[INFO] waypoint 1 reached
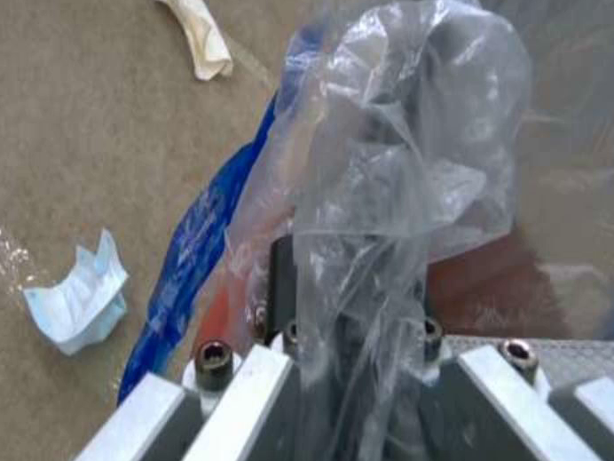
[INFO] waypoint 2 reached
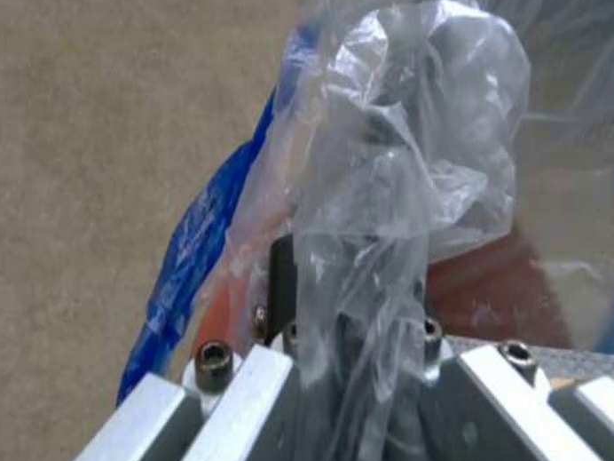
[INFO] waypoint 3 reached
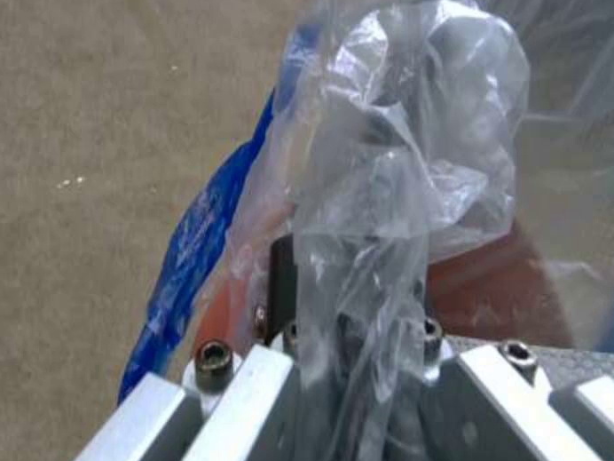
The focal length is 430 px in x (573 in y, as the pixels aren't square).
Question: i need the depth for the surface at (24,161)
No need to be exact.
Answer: 53 cm

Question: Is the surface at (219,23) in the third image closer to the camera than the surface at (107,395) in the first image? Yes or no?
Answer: no

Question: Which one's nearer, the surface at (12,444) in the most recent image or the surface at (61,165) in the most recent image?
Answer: the surface at (12,444) in the most recent image

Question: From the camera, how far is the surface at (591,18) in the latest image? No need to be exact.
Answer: 15 cm

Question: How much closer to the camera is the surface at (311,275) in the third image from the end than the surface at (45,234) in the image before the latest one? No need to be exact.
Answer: 38 cm

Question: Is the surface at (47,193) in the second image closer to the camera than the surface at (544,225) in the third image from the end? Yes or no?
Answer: no

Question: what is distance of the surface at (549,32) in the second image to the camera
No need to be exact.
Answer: 15 cm

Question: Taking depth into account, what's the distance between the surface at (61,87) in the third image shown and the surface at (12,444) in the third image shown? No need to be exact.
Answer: 41 cm

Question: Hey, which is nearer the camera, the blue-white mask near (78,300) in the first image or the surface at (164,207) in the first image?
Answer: the blue-white mask near (78,300) in the first image

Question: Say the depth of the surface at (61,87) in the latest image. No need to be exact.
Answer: 63 cm

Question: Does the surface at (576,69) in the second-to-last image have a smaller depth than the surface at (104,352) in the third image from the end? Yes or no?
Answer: yes

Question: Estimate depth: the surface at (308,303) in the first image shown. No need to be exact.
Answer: 10 cm

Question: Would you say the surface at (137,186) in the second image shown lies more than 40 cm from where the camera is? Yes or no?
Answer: yes

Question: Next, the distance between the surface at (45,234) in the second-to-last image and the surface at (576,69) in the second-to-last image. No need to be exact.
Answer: 51 cm

